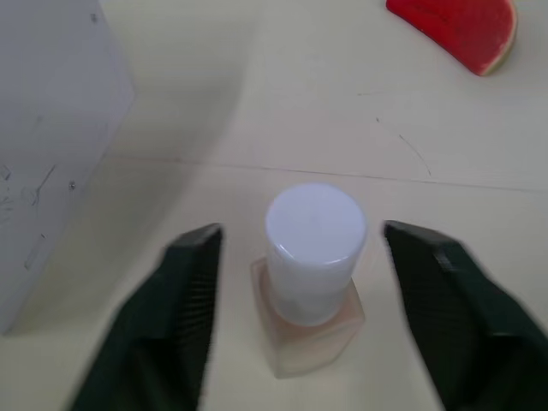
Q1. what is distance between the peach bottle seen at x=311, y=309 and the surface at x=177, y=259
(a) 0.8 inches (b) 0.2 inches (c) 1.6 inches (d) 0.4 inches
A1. (c) 1.6 inches

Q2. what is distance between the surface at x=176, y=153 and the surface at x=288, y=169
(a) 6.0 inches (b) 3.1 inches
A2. (b) 3.1 inches

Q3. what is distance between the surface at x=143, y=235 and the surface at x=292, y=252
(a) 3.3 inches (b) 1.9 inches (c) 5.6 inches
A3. (c) 5.6 inches

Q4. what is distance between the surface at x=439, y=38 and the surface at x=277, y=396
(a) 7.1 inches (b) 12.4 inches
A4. (b) 12.4 inches

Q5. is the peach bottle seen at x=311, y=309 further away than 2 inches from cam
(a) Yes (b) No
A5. (a) Yes

